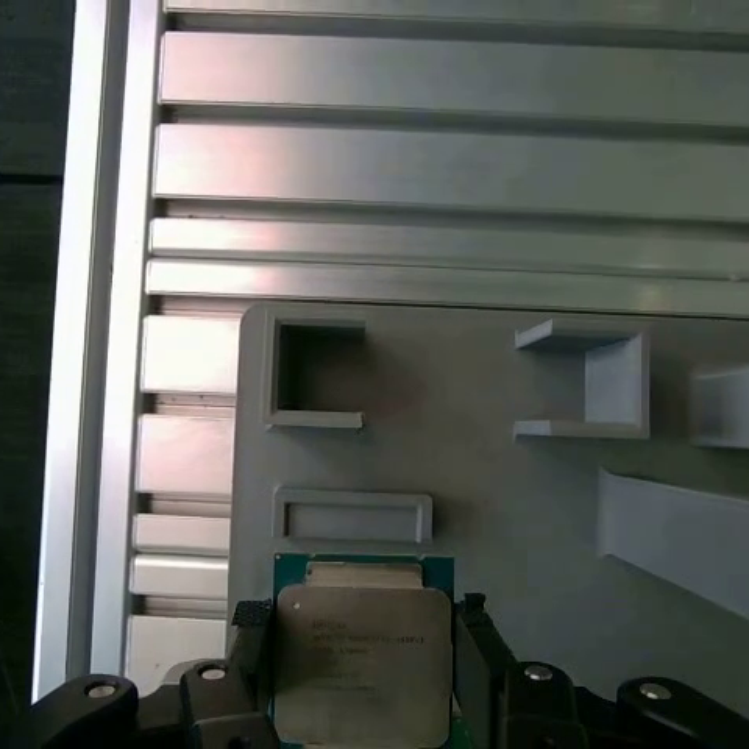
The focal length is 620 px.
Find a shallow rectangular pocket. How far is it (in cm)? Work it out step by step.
Position in the image: (351, 517)
Edge pixels: (274, 513), (431, 520)
Span in pixels = sqrt((431 - 274)^2 + (520 - 513)^2) = 157 px
Real span ≈ 5.7 cm
Distance = focal length * real span / span in pixels = 620 * 5.7 / 157 = 22.5 cm
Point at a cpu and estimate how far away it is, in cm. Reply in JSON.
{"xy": [359, 663], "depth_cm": 14.8}
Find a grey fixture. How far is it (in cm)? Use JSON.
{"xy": [484, 470], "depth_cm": 23.8}
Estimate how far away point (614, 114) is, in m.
0.25
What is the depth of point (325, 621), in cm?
15.0
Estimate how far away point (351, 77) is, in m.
0.26
